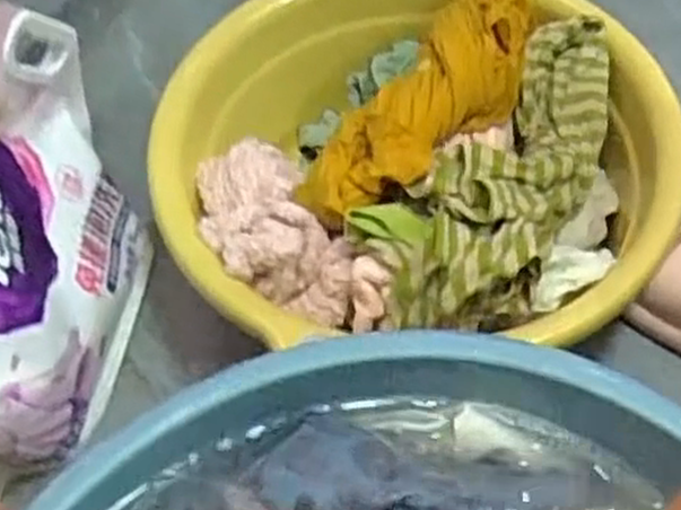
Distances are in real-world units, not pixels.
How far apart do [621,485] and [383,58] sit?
37.9cm

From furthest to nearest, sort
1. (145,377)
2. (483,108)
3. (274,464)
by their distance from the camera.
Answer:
1. (145,377)
2. (483,108)
3. (274,464)

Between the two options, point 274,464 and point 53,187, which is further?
point 53,187

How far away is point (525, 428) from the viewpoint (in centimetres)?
50.8

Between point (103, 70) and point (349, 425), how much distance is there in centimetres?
46.4

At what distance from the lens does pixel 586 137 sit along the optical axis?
2.023 ft

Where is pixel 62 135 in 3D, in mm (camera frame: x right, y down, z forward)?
(-202, -89, 686)

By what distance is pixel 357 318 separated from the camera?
56.3 centimetres

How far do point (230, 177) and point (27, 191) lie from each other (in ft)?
0.446

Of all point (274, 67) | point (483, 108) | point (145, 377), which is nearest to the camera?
point (483, 108)

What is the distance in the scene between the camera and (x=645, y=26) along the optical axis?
0.852 m

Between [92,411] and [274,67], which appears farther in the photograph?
[274,67]

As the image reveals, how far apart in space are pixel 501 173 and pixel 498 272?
73 mm

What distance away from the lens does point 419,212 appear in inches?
22.03

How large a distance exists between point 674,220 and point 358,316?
0.722 ft

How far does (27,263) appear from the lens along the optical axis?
607 millimetres

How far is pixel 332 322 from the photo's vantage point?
0.577 metres

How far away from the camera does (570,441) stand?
19.90 inches

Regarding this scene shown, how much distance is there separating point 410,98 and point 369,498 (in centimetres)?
27.2

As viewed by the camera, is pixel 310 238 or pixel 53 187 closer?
pixel 310 238

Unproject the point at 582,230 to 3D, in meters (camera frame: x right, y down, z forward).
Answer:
(0.173, -0.017, 0.625)

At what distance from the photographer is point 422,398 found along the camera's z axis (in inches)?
20.14

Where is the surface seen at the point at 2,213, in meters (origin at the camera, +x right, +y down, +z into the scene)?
(-0.212, -0.027, 0.599)
